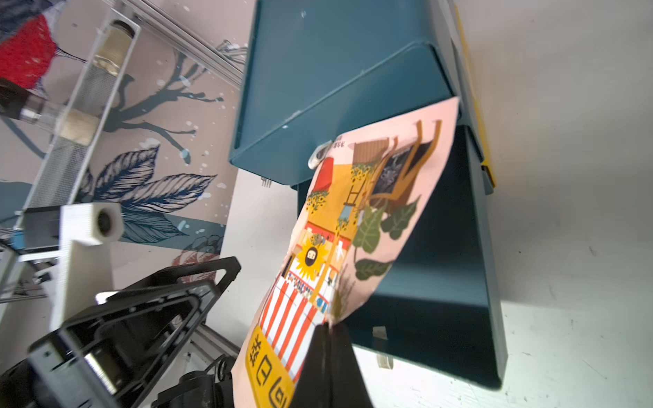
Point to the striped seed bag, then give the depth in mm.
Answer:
(318, 256), 128 mm

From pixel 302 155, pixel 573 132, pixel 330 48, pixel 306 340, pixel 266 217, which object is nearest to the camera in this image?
pixel 306 340

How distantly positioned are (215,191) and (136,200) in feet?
0.65

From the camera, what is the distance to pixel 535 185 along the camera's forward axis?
0.24 m

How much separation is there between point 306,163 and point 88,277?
18.1 cm

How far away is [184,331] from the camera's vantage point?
151 mm

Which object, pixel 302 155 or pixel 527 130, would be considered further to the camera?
pixel 527 130

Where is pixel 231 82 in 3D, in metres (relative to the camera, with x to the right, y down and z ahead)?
(-0.319, -0.385, 0.789)

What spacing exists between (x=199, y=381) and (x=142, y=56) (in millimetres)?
728

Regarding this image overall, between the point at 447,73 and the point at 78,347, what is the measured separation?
0.790ft

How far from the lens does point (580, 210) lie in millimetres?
216

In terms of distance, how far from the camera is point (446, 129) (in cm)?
10.2

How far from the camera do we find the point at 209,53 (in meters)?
0.71

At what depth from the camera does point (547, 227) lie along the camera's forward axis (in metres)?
0.23

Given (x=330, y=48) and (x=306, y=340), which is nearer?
(x=306, y=340)

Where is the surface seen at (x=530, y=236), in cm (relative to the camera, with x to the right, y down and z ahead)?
(20.6, 3.1, 23.5)

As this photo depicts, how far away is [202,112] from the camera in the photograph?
71.7 cm

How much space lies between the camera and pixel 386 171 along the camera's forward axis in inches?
4.55
